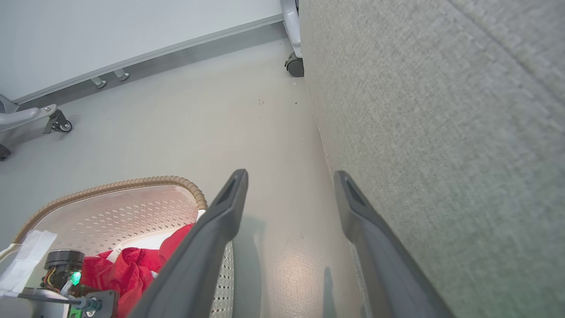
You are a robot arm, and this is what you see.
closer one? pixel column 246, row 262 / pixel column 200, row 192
Pixel column 200, row 192.
